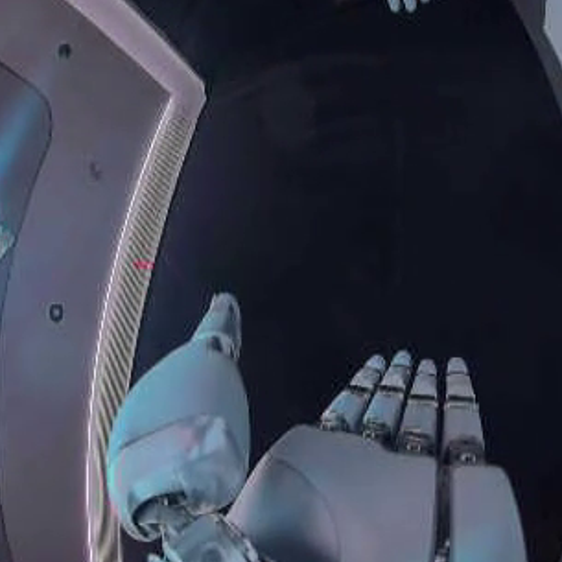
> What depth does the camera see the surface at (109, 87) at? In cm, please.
118 centimeters
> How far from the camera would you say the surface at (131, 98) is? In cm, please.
129 centimeters
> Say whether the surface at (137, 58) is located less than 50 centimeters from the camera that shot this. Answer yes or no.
no
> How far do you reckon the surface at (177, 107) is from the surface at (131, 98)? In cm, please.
31 centimeters
